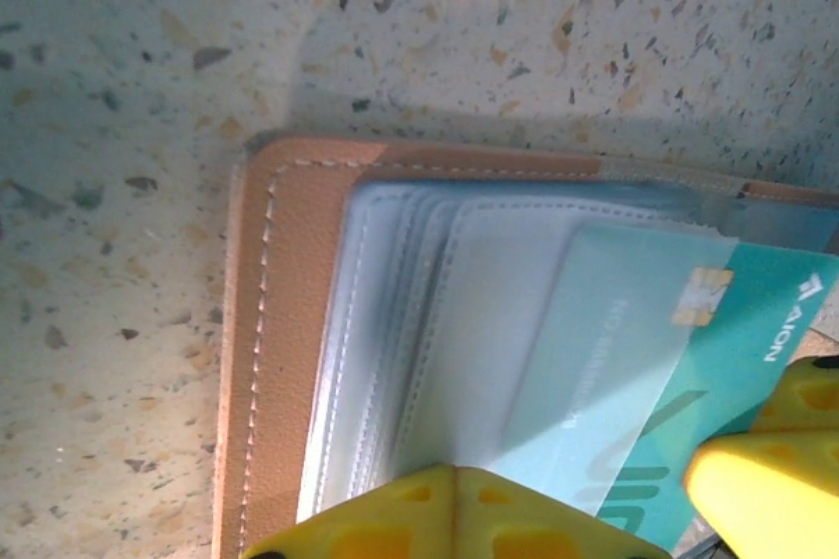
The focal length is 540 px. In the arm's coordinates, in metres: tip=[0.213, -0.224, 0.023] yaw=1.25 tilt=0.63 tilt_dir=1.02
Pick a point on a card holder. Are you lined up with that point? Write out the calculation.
Card holder: at (280, 326)
Spot straight below the gripper: (408, 441)
Error right in the image ≈ -0.020 m
Error up in the image ≈ 0.040 m
Image right, in the arm's axes = (cos(yaw), sin(yaw)) = (cos(1.25), sin(1.25)) = (0.315, 0.949)
Image up, in the arm's axes = (-sin(yaw), cos(yaw)) = (-0.949, 0.315)
Move = error right · image right + error up · image up = -0.020 · (0.315, 0.949) + 0.040 · (-0.949, 0.315) = (-0.044, -0.006) m
Goal = tip + move = (0.213, -0.224) + (-0.044, -0.006) = (0.169, -0.230) m
Length of the move = √((-0.044)² + (-0.006)²) = 0.044 m
Lined up (within 0.02 m)? 0.044 ≥ 0.02, so no
